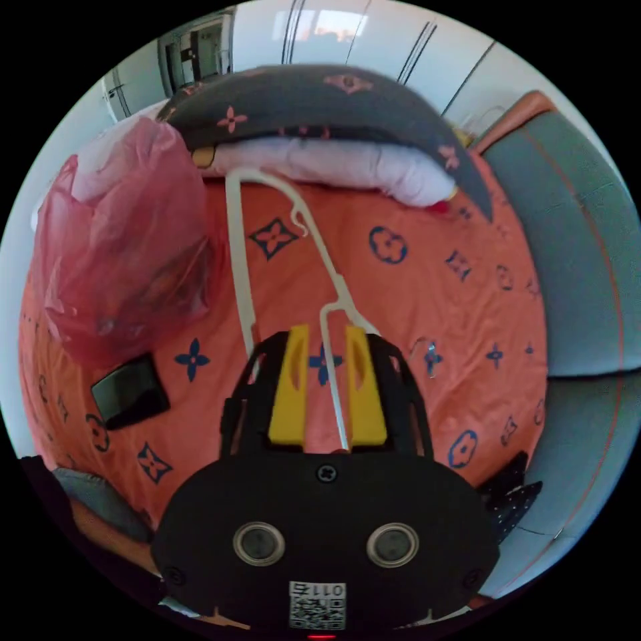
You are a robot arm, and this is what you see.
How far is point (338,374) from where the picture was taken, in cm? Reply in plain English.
Looking through the camera, point (338,374) is about 21.1 centimetres away.
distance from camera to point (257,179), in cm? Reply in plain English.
Measured from the camera, point (257,179) is 24.3 centimetres away.
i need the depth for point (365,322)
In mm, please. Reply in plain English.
Relative to the camera, point (365,322) sits at a depth of 230 millimetres.
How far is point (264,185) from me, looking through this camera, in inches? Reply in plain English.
The z-distance from the camera to point (264,185) is 10.0 inches.
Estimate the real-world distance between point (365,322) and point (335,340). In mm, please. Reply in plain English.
The Euclidean distance from point (365,322) to point (335,340) measures 46 millimetres.
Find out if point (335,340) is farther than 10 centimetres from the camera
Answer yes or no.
yes
